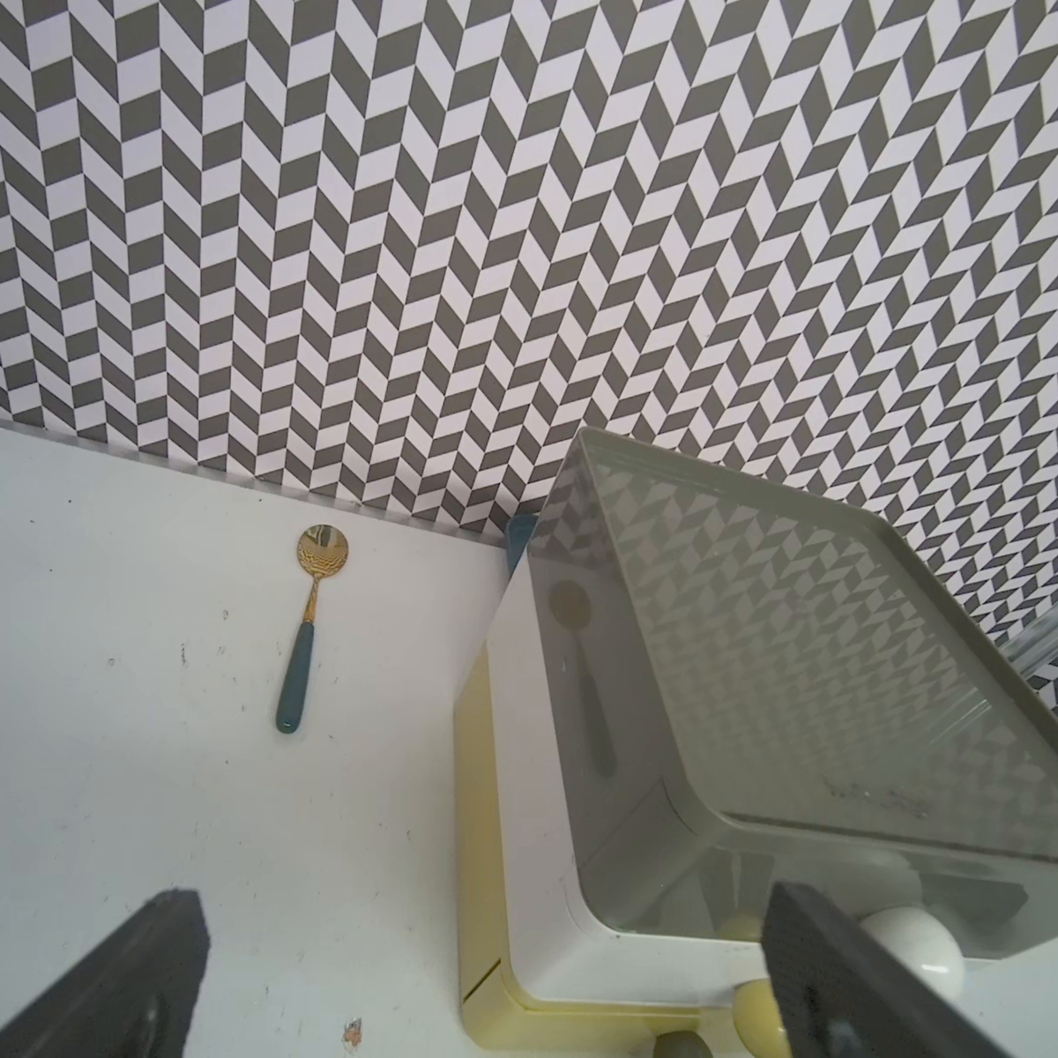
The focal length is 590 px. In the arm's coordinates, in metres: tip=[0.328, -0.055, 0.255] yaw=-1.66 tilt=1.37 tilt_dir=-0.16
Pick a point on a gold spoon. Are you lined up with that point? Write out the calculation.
Gold spoon: at (325, 548)
Going straight down, the gripper lands: below the picture
Offset right in the picture ≈ -0.042 m
Offset up in the picture ≈ 0.347 m
Picture right, in the arm's axes = (cos(yaw), sin(yaw)) = (cos(-1.66), sin(-1.66)) = (-0.089, -0.996)
Picture up, in the arm's axes = (-sin(yaw), cos(yaw)) = (0.996, -0.089)
Move = offset right × picture right + offset up × picture up = -0.042 × (-0.089, -0.996) + 0.347 × (0.996, -0.089) = (0.349, 0.011) m
Goal = tip + move = (0.328, -0.055) + (0.349, 0.011) = (0.677, -0.044) m
Distance to move = √(0.349² + 0.011²) = 0.349 m
Lined up (within 0.02 m)? 0.349 ≥ 0.02, so no
